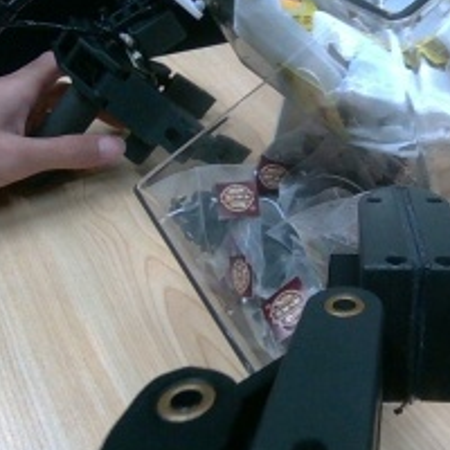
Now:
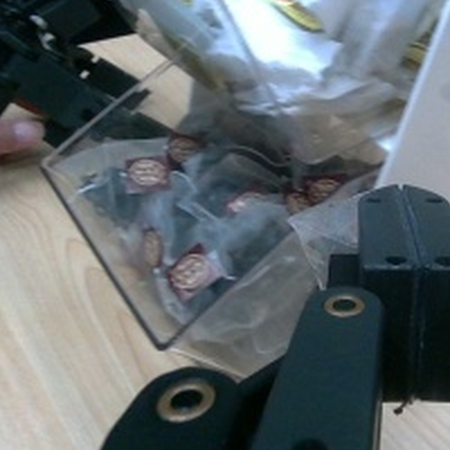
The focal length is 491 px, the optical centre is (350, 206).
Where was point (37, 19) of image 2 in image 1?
[125, 36]
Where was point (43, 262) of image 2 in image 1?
[124, 279]
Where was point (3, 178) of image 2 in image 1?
[83, 192]
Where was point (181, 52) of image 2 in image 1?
[296, 84]
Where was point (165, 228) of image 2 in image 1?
[255, 257]
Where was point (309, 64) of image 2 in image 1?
[449, 107]
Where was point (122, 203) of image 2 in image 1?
[212, 228]
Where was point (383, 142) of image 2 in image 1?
out of view
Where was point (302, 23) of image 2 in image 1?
[441, 63]
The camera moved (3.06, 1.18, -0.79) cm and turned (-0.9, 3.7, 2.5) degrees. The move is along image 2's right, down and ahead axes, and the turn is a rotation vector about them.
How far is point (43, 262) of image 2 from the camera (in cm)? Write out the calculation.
In image 1: (124, 279)
Lens distortion: small
Corrected for the turn = (124, 279) rotated by (0.9, -3.7, -2.5) degrees = (88, 284)
Shift in x = 88 − 43 = 45 px
Pixels from centre = 88 − 350 = -262 px
Depth = (focal length × move right − pixels from centre × move ahead) ÷ shift = (491 × 3.06 − (-262) × (-0.79)) ÷ 45 = (1502.46 − 206.98) ÷ 45 = 1295.48 ÷ 45 = 28.8 cm
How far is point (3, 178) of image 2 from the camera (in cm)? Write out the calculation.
In image 1: (83, 192)
Lens distortion: small
Corrected for the turn = (83, 192) rotated by (0.9, -3.7, -2.5) degrees = (40, 196)
Shift in x = 40 − 3 = 37 px
Pixels from centre = 40 − 350 = -310 px
Depth = (focal length × move right − pixels from centre × move ahead) ÷ shift = (491 × 3.06 − (-310) × (-0.79)) ÷ 37 = (1502.46 − 244.9) ÷ 37 = 1257.56 ÷ 37 = 34.0 cm
